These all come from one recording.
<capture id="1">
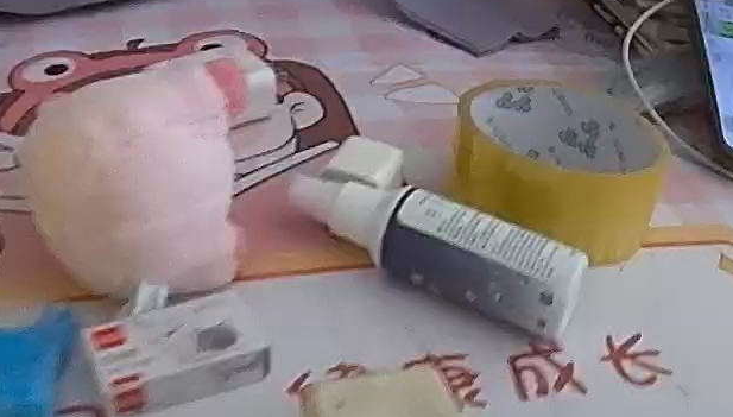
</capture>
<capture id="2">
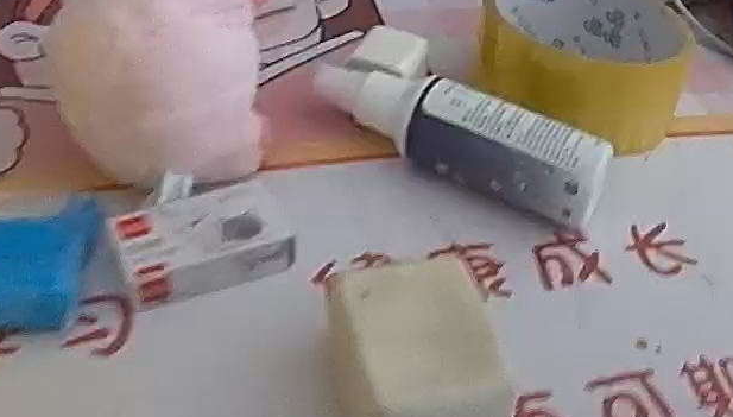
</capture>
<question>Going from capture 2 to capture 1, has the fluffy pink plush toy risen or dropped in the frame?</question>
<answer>Dropped</answer>
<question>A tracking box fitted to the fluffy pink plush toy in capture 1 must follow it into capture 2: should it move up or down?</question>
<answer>Up</answer>
